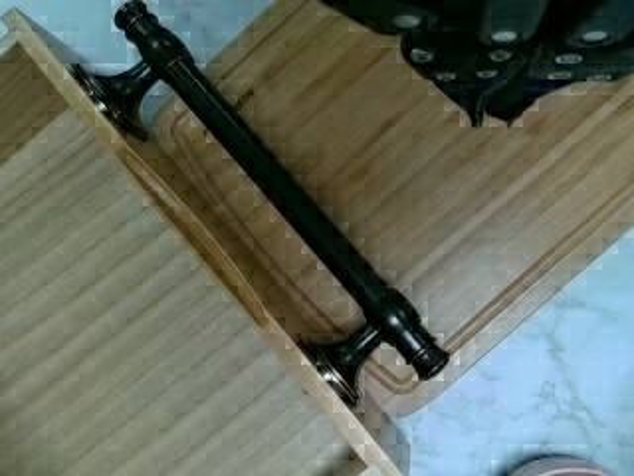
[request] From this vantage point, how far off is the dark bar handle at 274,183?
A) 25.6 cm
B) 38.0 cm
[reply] B) 38.0 cm
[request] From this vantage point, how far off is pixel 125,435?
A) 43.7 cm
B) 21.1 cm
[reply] A) 43.7 cm
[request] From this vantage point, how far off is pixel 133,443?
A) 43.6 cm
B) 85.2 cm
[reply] A) 43.6 cm
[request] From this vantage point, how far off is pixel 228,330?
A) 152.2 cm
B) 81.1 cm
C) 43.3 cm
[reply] C) 43.3 cm
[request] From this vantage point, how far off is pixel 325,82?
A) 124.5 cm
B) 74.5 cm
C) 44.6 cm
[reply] C) 44.6 cm
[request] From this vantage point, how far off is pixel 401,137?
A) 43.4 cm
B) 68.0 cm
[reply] A) 43.4 cm
